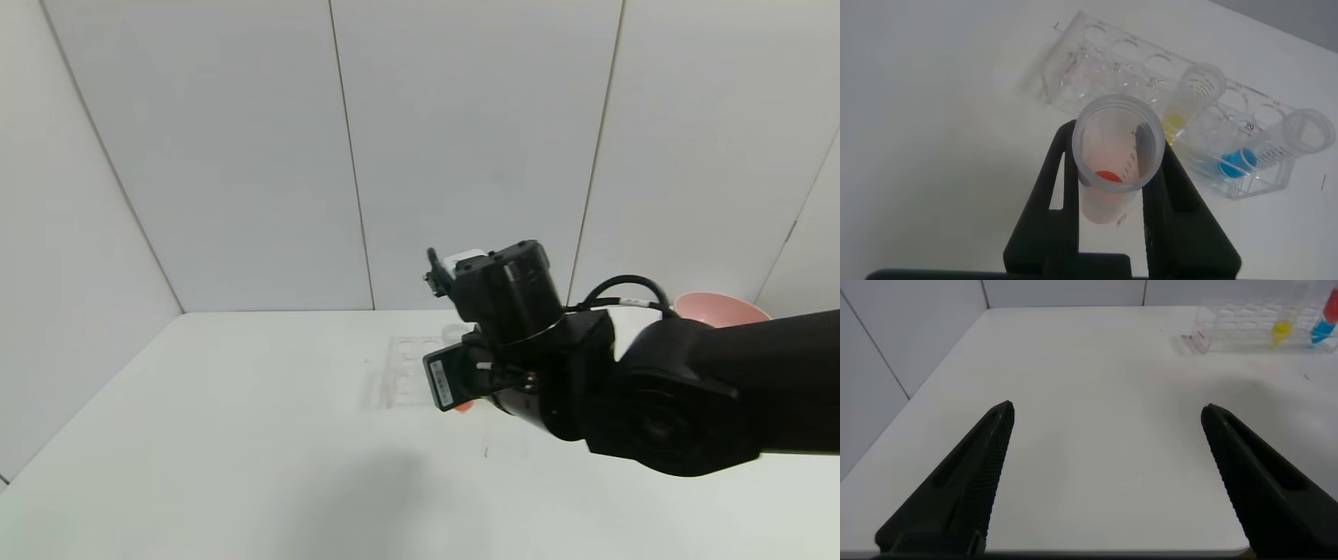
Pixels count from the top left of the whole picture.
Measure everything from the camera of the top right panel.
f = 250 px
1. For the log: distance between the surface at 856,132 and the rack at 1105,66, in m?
about 0.299 m
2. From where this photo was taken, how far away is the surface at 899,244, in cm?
about 24.8 cm
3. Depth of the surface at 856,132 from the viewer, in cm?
about 28.5 cm
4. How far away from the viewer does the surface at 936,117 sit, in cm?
about 29.3 cm
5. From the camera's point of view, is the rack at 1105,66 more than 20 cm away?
yes
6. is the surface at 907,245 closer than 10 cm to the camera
no
